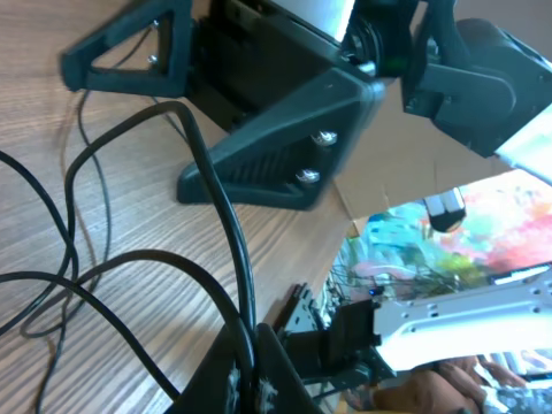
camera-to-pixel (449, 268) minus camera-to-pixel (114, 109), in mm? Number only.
1947
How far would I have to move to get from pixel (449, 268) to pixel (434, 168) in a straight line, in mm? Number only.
1713
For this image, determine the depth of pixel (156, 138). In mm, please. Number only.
448
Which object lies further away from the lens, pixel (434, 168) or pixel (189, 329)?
pixel (434, 168)
